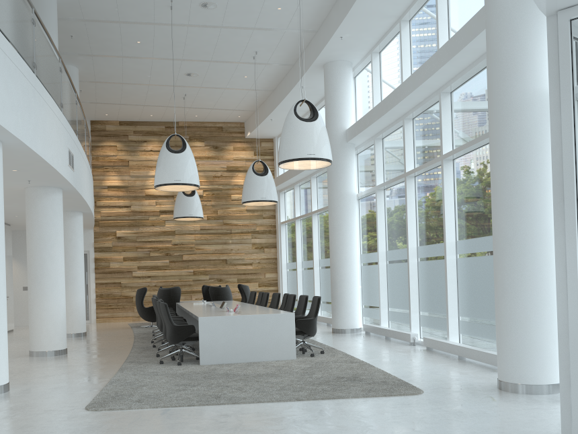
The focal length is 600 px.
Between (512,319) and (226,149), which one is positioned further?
(226,149)

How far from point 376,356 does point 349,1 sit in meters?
6.50

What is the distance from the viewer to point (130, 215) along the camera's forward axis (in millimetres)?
19792

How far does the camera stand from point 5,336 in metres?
7.12

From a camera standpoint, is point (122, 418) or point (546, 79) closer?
point (122, 418)

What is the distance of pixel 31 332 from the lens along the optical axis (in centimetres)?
1058

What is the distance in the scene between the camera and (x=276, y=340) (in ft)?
29.9

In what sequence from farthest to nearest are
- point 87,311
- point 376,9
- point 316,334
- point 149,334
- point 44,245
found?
point 87,311 → point 149,334 → point 316,334 → point 376,9 → point 44,245

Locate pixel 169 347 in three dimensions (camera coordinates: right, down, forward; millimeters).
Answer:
(-2037, 2221, 9960)

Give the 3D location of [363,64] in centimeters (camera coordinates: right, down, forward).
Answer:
(169, -344, 1398)

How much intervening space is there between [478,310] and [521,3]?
4.39m

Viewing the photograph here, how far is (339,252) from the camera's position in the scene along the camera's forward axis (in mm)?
13459

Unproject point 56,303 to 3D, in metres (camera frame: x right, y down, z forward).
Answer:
(-4.27, 1.57, 10.68)

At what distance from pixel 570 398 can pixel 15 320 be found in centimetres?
1823

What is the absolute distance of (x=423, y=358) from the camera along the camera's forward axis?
9.01 metres

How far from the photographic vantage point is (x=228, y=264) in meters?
20.3

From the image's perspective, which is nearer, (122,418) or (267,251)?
(122,418)

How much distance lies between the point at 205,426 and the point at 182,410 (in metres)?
0.78

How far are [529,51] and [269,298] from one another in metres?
15.0

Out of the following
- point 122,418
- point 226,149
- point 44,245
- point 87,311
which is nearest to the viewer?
point 122,418

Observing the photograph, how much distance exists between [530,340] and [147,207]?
15.6m

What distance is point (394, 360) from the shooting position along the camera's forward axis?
349 inches

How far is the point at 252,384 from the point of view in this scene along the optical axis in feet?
23.1
